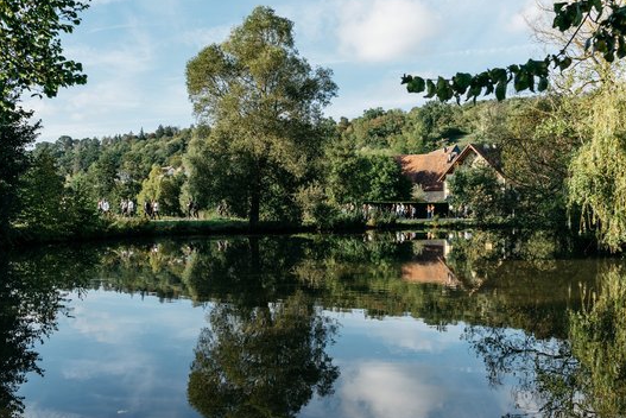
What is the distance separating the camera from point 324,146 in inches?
1433

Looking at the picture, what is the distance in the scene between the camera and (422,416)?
18.5 feet

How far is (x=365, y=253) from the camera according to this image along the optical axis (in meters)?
21.7

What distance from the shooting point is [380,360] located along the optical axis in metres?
7.47

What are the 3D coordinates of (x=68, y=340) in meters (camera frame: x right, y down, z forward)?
(-3.84, 2.06, 8.63)

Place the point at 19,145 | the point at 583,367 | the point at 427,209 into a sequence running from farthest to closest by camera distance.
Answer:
the point at 427,209 → the point at 19,145 → the point at 583,367

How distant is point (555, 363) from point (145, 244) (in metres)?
23.8

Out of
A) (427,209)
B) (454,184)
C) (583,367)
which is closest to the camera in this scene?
(583,367)

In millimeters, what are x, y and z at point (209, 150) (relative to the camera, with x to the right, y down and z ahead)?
(-6470, -3683, 34315)

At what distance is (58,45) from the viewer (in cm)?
816

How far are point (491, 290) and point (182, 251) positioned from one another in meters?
14.4

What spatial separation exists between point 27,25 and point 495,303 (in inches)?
378

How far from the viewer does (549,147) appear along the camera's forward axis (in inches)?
1132

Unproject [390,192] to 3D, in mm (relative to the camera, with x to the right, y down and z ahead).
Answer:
(7620, -1587, 54359)

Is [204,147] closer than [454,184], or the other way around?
[204,147]

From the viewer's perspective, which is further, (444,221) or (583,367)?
(444,221)

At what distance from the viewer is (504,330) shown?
8.88 metres

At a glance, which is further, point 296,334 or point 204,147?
point 204,147

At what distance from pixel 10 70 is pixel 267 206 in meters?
29.4

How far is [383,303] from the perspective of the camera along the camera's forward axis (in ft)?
37.1

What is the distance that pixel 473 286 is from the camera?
1329 cm

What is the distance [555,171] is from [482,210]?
387 inches

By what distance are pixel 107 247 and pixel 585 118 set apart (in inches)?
804
